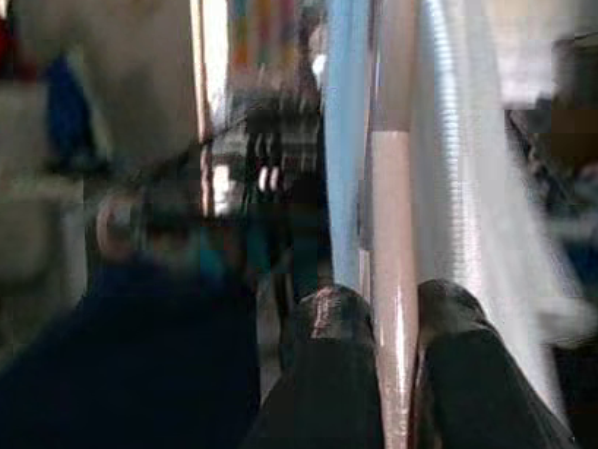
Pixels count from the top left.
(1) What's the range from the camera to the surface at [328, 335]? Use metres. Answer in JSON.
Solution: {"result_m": 0.072}
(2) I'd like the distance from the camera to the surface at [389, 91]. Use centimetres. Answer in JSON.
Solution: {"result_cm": 9.5}
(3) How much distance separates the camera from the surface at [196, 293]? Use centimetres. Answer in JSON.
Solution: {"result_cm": 78.4}
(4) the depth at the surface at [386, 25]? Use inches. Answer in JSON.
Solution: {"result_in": 3.8}
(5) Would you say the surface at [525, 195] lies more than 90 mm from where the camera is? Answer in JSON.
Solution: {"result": true}
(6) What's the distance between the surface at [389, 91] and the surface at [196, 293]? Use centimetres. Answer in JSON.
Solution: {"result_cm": 71.4}
